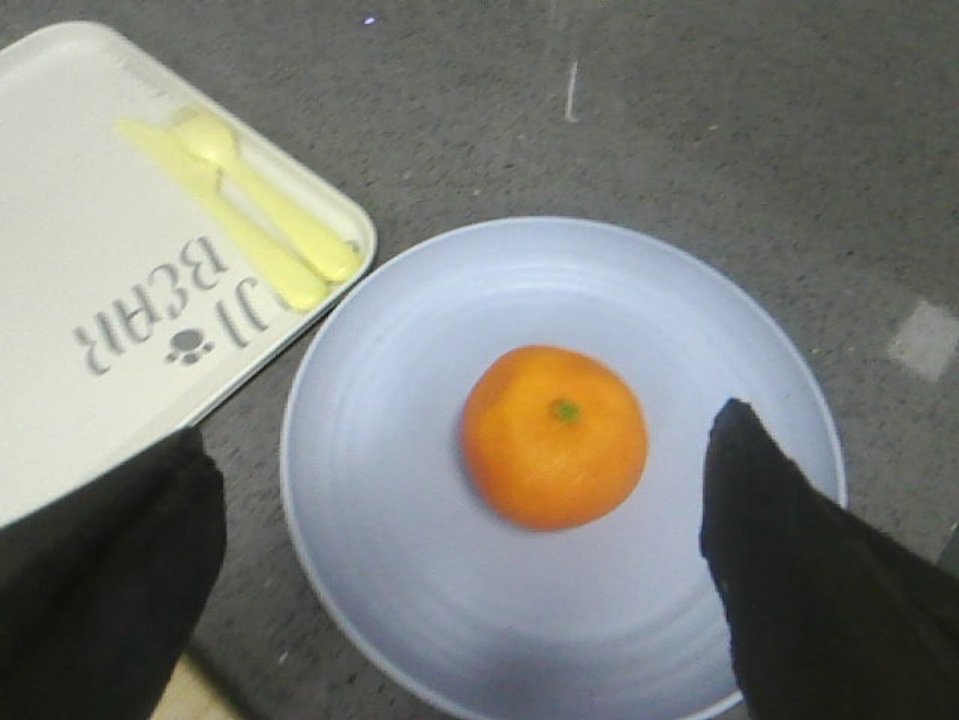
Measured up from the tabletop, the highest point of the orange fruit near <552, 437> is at 61 millimetres.
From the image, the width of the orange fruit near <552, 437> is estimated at 71 millimetres.
